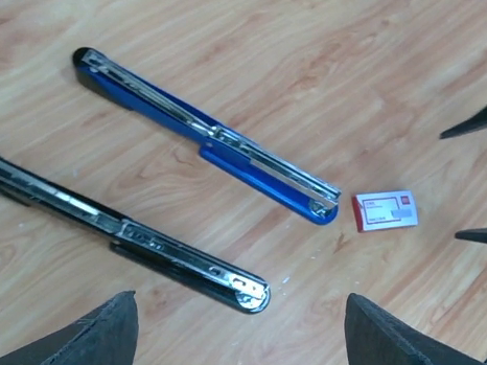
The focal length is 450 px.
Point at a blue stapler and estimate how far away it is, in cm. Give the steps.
Position in the image: (305, 192)
Edges: (73, 60), (337, 212)
Size in the image = sqrt((337 - 73)^2 + (212 - 60)^2) = 305 px
True size: about 28.4 cm
Distance = focal length * true size / size in the image = 450 * 28.4 / 305 = 41.9 cm
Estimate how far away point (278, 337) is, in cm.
42.8
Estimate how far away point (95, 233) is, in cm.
39.6
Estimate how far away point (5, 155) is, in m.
0.39
